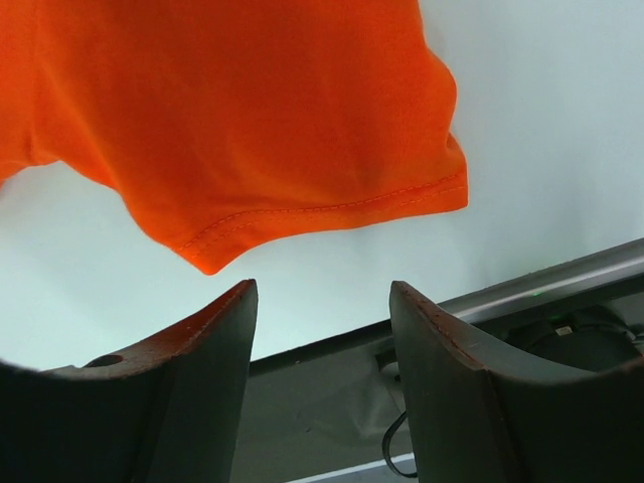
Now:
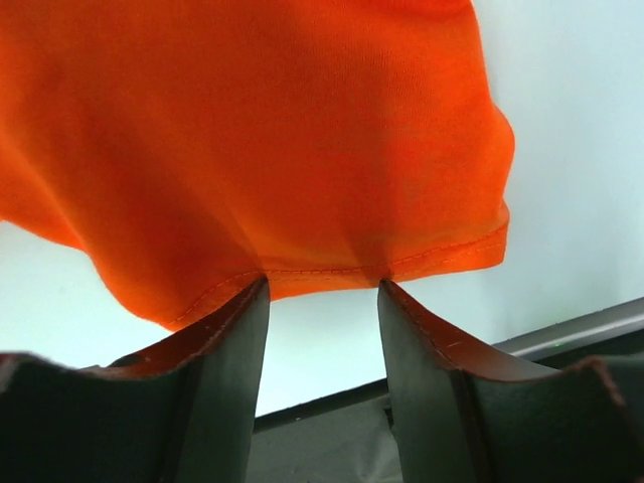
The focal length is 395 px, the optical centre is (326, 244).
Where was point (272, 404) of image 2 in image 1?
[273, 346]
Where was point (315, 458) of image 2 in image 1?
[315, 404]
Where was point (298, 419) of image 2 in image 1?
[297, 362]
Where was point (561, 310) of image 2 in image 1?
[533, 259]
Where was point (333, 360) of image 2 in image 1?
[325, 303]
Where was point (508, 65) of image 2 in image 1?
[452, 27]
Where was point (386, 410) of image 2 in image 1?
[377, 356]
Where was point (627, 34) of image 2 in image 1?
out of view
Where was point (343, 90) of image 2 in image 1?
[309, 46]
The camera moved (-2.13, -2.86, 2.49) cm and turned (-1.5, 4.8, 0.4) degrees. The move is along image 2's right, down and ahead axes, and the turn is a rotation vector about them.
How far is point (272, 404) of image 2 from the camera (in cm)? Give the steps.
Match in image 1: (273, 346)
Lens distortion: small
Corrected for the turn = (273, 346) rotated by (1.5, -4.8, -0.4) degrees = (240, 337)
Parallax in y = 337 − 404 = -67 px
Pixels from centre = 337 − 244 = 93 px
Depth = (focal length × move down − pixels from centre × move ahead) / parallax = (395 × (-2.86) − 93 × 2.49) / (-67) = (-1129.7 − 231.57) / (-67) = -1361.27 / (-67) = 20.3 cm
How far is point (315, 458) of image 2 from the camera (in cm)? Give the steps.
Match in image 1: (315, 404)
Lens distortion: small
Corrected for the turn = (315, 404) rotated by (1.5, -4.8, -0.4) degrees = (283, 393)
Parallax in y = 393 − 458 = -65 px
Pixels from centre = 393 − 244 = 149 px
Depth = (focal length × move down − pixels from centre × move ahead) / parallax = (395 × (-2.86) − 149 × 2.49) / (-65) = (-1129.7 − 371.01) / (-65) = -1500.71 / (-65) = 23.1 cm
